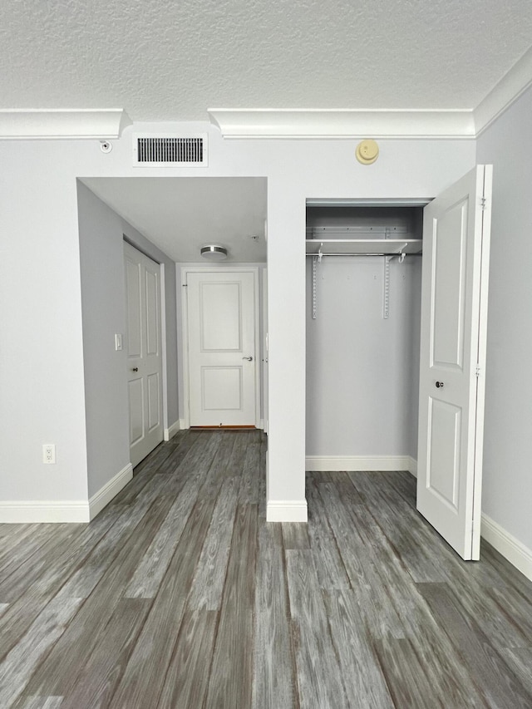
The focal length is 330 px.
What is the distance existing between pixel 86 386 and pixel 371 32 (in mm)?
2275

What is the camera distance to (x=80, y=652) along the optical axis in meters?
1.18

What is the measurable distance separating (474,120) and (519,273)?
974 millimetres

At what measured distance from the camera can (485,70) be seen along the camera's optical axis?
5.17 feet

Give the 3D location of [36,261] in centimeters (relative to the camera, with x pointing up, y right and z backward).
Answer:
(56, -138, -200)

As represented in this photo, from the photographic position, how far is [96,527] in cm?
200

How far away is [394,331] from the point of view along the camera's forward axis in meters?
2.70

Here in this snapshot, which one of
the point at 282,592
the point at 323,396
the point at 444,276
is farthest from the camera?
the point at 323,396

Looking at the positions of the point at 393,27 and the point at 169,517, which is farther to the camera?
the point at 169,517

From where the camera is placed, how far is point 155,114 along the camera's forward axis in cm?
188

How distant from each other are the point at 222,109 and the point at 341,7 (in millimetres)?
771

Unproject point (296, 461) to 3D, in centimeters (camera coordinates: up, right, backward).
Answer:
(-65, 18, -203)

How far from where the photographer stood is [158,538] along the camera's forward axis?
1877 mm

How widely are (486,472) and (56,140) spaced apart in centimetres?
311

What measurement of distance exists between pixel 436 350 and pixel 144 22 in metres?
2.04

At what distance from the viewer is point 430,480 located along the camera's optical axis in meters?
1.98

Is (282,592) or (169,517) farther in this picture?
(169,517)

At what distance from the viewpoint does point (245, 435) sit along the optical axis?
384 cm

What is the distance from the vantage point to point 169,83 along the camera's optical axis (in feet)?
5.40

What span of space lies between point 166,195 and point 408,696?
2613 millimetres

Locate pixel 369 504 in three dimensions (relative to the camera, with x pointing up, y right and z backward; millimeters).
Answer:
(-996, 689, -2225)

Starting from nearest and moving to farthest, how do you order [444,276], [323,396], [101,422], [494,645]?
1. [494,645]
2. [444,276]
3. [101,422]
4. [323,396]

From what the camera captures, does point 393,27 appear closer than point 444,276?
Yes
